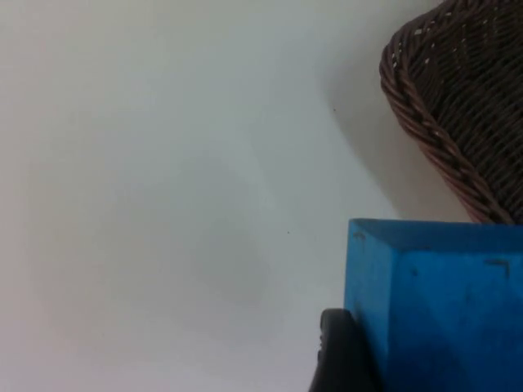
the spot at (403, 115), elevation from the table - 6.0 centimetres
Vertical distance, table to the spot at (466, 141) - 1.6 centimetres
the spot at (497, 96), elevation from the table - 1.5 centimetres
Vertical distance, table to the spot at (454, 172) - 6.2 centimetres
